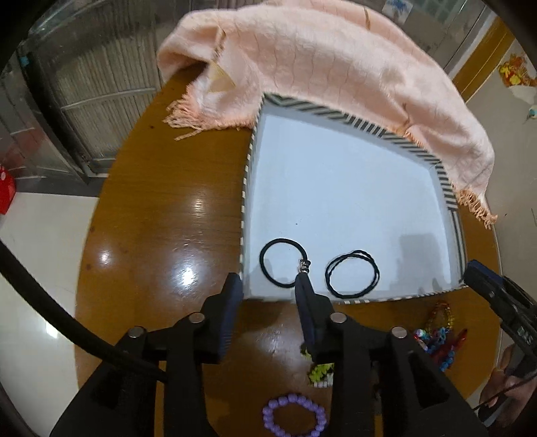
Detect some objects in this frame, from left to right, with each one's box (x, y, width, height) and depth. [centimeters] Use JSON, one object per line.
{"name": "black hair tie", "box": [259, 238, 52, 50], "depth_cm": 18.6}
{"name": "black hair tie", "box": [325, 250, 55, 49], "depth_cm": 20.5}

